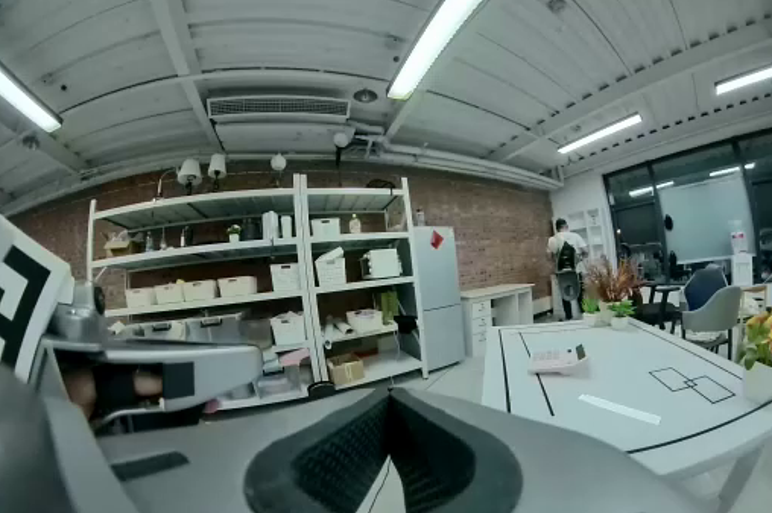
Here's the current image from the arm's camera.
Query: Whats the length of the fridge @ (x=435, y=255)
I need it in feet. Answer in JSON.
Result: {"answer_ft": 4.8}
